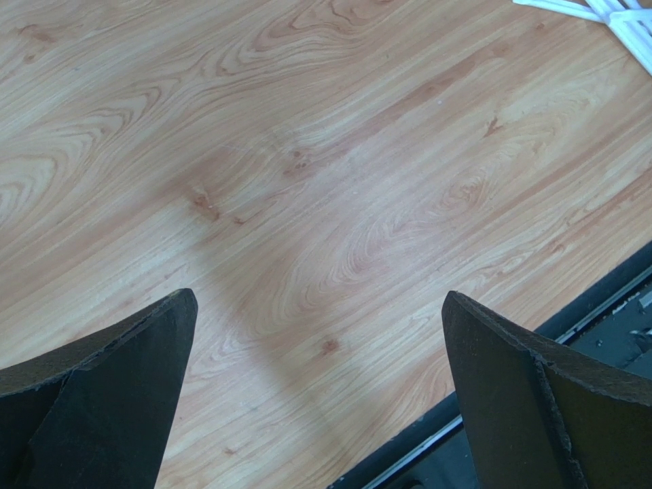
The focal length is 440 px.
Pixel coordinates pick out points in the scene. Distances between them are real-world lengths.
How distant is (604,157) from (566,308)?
0.539 feet

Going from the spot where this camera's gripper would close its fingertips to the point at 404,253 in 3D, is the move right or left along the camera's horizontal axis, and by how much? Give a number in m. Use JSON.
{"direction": "right", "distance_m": 0.077}

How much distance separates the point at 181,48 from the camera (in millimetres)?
363

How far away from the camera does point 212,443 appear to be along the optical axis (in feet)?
1.29

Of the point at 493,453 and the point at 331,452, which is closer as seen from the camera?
the point at 493,453

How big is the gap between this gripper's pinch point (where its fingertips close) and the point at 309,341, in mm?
267

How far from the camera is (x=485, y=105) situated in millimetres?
429

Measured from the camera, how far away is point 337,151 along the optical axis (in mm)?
399

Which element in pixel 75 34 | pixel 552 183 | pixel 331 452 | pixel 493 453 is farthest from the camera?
pixel 552 183

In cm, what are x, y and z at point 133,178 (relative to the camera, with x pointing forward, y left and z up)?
(36.2, 15.9, 5.5)

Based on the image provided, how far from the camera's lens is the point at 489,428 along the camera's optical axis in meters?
0.11

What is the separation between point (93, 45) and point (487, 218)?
382mm

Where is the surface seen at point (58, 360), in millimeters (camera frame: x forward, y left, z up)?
(85, 53, -23)

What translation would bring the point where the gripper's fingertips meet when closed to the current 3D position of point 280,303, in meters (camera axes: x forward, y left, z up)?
(0.248, 0.039, -0.033)

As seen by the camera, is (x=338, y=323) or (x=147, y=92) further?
(x=338, y=323)

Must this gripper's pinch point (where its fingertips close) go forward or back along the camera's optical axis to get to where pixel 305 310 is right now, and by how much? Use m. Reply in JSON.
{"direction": "forward", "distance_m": 0.254}

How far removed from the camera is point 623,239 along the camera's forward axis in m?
0.48

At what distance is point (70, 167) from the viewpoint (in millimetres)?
351

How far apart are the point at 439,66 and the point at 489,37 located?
0.06 metres

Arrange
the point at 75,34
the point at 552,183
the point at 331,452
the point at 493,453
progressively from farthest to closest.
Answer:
the point at 552,183 → the point at 331,452 → the point at 75,34 → the point at 493,453

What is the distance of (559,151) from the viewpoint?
45.2 cm

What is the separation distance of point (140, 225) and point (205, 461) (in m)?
0.22

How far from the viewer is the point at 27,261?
0.35 metres

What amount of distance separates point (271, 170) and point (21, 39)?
21.6cm

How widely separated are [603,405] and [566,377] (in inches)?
0.54

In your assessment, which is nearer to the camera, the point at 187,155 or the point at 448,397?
the point at 187,155

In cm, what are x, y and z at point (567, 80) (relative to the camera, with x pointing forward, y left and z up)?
(44.8, -24.5, 16.6)
